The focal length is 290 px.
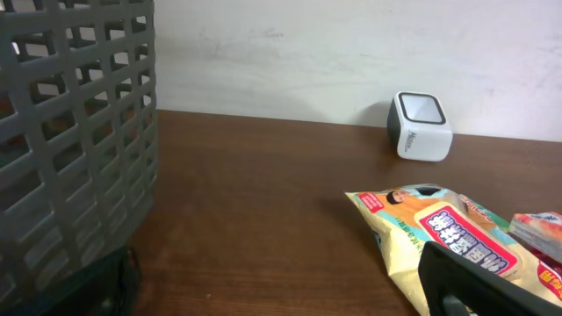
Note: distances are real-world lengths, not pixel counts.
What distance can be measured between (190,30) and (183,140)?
0.219 metres

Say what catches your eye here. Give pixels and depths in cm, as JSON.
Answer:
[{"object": "scanner", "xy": [420, 125], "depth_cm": 48.9}, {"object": "yellow bag", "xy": [439, 233], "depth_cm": 29.7}]

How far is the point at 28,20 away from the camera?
0.458 feet

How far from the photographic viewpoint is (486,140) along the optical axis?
1.993 ft

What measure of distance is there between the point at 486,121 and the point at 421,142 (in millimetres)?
247

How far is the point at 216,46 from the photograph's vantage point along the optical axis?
22.12 inches

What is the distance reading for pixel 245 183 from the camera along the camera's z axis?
1.368ft

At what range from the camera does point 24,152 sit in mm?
156

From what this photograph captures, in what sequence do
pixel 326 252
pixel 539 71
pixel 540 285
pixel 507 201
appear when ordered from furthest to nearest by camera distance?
1. pixel 539 71
2. pixel 507 201
3. pixel 326 252
4. pixel 540 285

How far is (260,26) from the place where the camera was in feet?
1.771

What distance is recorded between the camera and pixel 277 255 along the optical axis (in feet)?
1.011

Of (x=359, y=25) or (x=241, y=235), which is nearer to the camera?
(x=241, y=235)

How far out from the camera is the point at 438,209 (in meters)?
0.313

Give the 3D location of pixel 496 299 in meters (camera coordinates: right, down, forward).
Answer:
(0.049, 0.032, 0.064)

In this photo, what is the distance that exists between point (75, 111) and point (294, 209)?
0.865 feet

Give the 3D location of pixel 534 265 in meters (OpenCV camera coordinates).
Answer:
(0.209, 0.088, 0.233)

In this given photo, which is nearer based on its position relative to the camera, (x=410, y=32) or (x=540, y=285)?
(x=540, y=285)
